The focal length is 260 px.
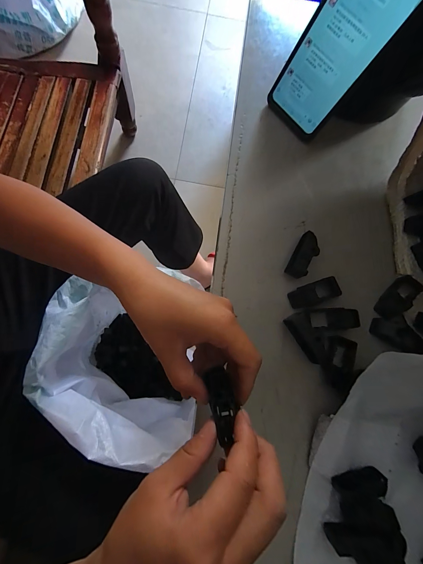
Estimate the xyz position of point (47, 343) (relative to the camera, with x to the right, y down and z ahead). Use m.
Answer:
(-0.222, 0.077, 0.342)

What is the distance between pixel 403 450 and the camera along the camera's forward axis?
0.28 metres

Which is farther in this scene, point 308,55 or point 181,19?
point 181,19

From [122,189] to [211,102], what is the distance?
797mm

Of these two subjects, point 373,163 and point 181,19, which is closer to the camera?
point 373,163

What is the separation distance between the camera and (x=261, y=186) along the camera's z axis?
308 millimetres

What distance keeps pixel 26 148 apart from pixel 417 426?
2.678 ft

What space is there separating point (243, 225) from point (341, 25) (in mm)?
203

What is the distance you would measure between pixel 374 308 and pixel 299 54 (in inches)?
11.23

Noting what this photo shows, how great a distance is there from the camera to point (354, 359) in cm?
27.7

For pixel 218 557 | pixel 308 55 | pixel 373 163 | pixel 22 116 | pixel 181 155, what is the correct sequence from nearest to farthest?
pixel 218 557, pixel 308 55, pixel 373 163, pixel 22 116, pixel 181 155

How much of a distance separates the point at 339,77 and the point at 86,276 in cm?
31.9

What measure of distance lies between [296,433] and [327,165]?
0.976 feet

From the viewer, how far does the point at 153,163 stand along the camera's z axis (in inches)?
17.59

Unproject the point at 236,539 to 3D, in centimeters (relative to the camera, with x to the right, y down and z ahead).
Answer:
(1.2, 13.3, 15.2)

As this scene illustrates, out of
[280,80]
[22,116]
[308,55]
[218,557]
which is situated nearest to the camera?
[218,557]

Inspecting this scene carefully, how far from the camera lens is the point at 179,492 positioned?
17.7 cm

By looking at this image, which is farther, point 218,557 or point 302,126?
point 302,126

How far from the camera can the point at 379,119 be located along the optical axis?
1.126 feet

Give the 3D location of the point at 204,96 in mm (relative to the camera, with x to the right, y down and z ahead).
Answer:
(-36, -746, 973)

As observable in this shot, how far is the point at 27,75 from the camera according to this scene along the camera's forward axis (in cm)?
58.3

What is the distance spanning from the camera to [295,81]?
0.937 ft

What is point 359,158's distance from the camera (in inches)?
13.14
